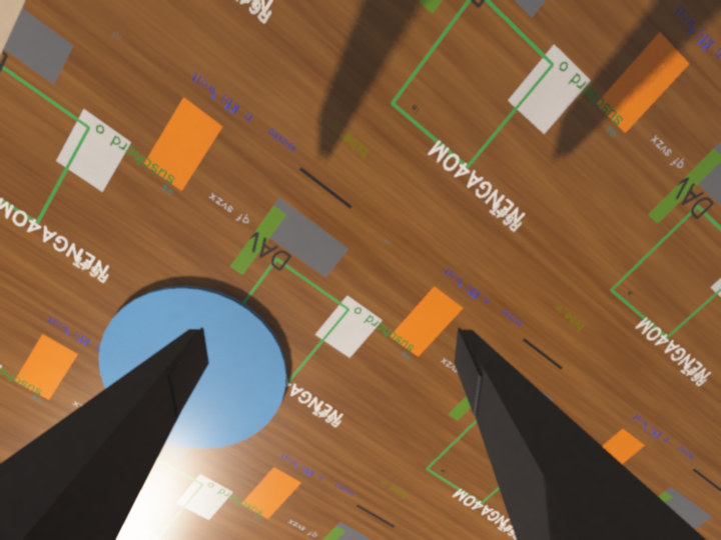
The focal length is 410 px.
**Quick sanity check: is the coaster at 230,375 closer than 6 inches to the end effector tips? Reply YES or NO.**
YES

**With respect to the gripper, is the point at 59,6 located on the left or on the right?**
Left

**Can you tell me the distance from the gripper's fingers to the point at 66,404 in inches?**
About 7.1 inches

**How far is the point at 329,250 from my fingertips in inches?**
About 2.4 inches

**Robot, how far forward along the approach axis is the point at 59,6 from your fingertips in inches?**
About 2.4 inches

**which way in the cam pic up or down so the jaws face the point at 59,6**
Up

